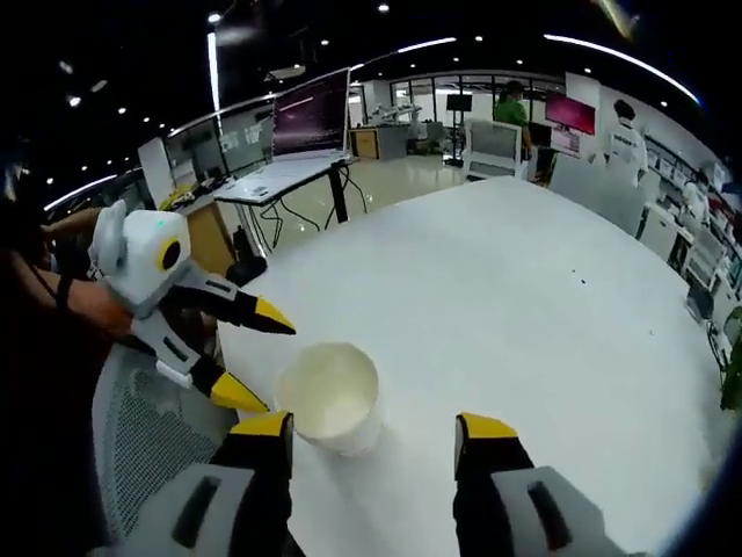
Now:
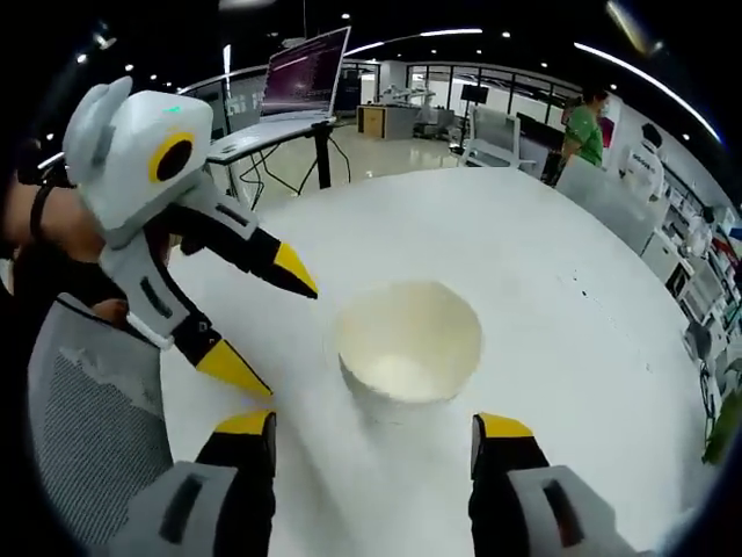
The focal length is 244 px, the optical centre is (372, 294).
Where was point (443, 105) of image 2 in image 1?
[430, 117]
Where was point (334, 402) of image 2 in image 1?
[399, 392]
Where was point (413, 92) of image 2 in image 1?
[400, 109]
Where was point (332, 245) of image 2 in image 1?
[368, 271]
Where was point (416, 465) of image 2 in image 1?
hidden
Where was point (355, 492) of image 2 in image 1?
[428, 459]
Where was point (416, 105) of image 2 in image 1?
[405, 121]
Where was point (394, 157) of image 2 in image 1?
[393, 177]
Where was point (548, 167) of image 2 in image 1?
[541, 165]
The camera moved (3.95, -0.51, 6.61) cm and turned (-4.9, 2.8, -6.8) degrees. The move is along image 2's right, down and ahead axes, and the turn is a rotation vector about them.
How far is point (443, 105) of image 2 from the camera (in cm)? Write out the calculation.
Match in image 1: (430, 117)
Lens distortion: too large to triangulate
Depth by eye ≈ 361.7 cm
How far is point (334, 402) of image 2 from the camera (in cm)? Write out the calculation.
Match in image 1: (399, 392)
Lens distortion: too large to triangulate
Depth by eye ≈ 19.9 cm
